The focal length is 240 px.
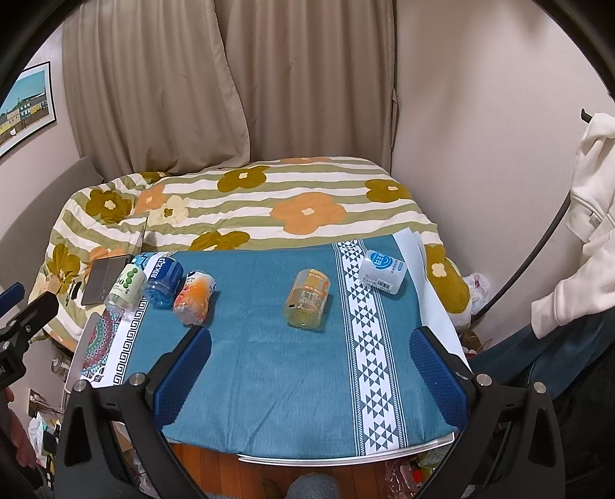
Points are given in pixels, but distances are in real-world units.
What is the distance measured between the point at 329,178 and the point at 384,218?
398 millimetres

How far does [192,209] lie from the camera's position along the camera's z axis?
1019 mm

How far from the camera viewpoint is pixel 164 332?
35.7 centimetres

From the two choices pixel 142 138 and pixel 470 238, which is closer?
pixel 470 238

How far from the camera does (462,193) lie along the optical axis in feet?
2.613

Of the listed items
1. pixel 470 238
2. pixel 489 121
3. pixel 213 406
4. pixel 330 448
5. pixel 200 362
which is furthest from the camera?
pixel 470 238

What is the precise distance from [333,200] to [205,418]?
2.949ft

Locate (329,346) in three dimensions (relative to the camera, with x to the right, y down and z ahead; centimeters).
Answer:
(3.4, 14.9, 34.1)

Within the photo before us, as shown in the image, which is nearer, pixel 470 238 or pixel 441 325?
pixel 441 325

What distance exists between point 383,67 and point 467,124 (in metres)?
0.751

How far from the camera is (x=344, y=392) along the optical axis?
28.4 centimetres

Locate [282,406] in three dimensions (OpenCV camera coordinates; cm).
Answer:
(-3.4, 21.5, 27.1)

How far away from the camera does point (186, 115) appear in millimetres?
1130

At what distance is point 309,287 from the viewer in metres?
0.357

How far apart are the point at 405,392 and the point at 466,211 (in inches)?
31.43

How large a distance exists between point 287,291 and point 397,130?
1.300m

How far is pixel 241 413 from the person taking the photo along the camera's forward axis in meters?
0.260

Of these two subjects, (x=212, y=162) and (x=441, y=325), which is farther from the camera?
(x=212, y=162)

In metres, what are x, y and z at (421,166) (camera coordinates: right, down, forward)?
(0.588, -0.434, 1.071)

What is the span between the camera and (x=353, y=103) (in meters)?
1.259

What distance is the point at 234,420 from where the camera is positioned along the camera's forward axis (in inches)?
9.92

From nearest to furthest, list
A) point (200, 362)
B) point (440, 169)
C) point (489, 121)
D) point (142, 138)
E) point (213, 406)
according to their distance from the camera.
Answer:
1. point (200, 362)
2. point (213, 406)
3. point (489, 121)
4. point (440, 169)
5. point (142, 138)

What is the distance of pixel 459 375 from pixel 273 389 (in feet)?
0.956
